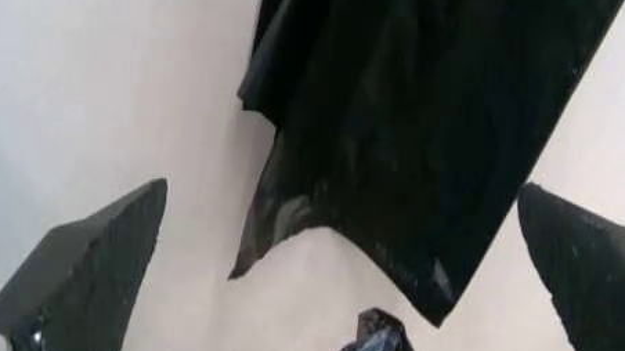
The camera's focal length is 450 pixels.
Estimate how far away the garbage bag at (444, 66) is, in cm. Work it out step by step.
Physical size ≈ 28.5 cm
Edges: (258, 23), (568, 95)
Apparent size = √((568 − 258)² + (95 − 23)²) = 318 px
Depth = focal length × physical size ÷ apparent size = 450 × 28.5 ÷ 318 = 40.3 cm
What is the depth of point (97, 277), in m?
0.09
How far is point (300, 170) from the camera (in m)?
0.44
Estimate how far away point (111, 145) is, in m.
0.46
